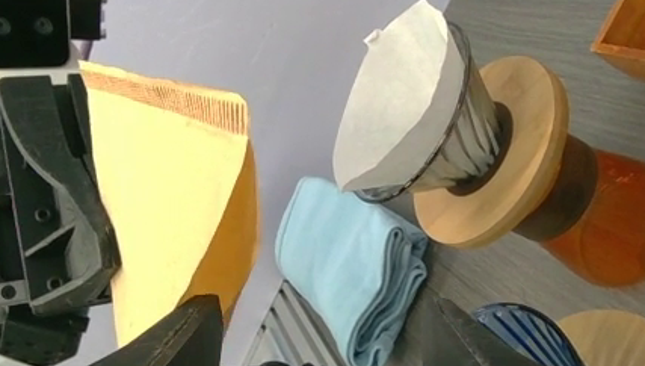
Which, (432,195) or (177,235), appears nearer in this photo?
(177,235)

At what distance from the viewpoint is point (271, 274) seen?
916mm

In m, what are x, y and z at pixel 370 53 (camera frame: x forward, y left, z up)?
(0.390, -0.029, 0.075)

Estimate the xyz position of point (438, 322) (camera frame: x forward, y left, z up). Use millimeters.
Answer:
(123, -22, -27)

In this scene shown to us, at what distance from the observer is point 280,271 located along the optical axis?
3.011 feet

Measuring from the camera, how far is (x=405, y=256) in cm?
61.0

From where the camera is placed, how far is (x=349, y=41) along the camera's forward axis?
84.9 centimetres

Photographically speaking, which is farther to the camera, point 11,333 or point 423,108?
point 11,333

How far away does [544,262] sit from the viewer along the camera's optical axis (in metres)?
0.504

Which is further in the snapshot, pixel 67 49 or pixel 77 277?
pixel 67 49

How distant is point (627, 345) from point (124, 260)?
0.190 m

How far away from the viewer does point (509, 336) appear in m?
0.232

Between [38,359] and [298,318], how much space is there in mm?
458

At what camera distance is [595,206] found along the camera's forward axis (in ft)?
1.272

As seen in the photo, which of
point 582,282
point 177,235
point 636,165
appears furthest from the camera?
point 582,282

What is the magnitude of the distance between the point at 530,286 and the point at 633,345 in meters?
0.265

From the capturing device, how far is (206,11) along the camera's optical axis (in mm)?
786

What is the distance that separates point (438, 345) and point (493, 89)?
30.3 centimetres

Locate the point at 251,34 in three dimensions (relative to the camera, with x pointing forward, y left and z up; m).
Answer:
(0.809, 0.085, 0.179)

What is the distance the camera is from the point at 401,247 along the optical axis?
60.9cm

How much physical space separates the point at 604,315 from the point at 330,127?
63.2 centimetres

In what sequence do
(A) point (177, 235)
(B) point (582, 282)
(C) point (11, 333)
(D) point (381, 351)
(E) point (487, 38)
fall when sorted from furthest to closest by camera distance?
1. (E) point (487, 38)
2. (D) point (381, 351)
3. (B) point (582, 282)
4. (C) point (11, 333)
5. (A) point (177, 235)

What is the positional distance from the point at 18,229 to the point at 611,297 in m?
0.367
